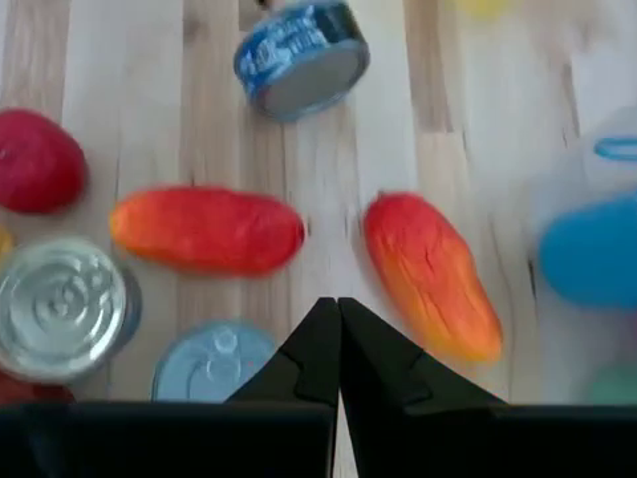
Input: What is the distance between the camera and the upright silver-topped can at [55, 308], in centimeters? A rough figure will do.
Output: 25 centimetres.
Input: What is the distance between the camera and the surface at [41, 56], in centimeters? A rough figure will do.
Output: 32 centimetres.
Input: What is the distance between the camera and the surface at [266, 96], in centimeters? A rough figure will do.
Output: 27 centimetres.
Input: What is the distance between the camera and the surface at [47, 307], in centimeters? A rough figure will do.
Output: 25 centimetres.
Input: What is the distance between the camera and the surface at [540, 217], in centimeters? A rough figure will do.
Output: 33 centimetres.
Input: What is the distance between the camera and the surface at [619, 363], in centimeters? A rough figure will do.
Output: 31 centimetres.
